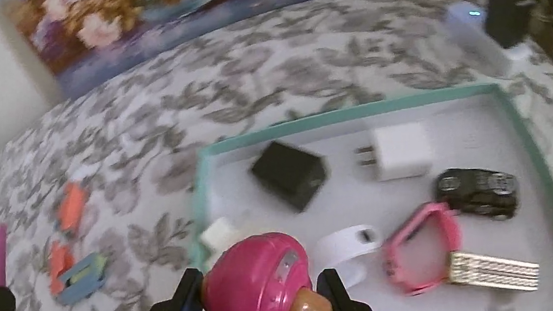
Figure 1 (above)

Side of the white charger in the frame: right.
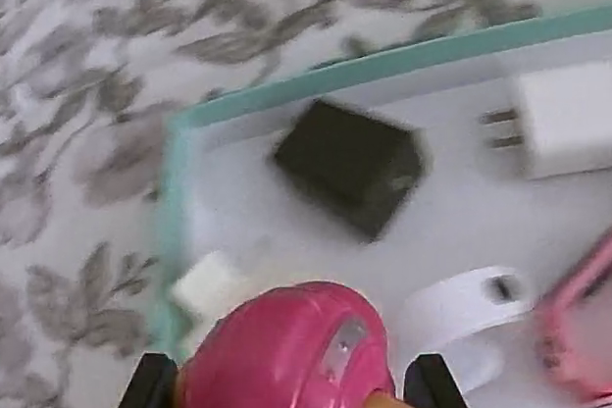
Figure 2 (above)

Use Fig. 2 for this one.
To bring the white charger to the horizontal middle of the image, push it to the left.
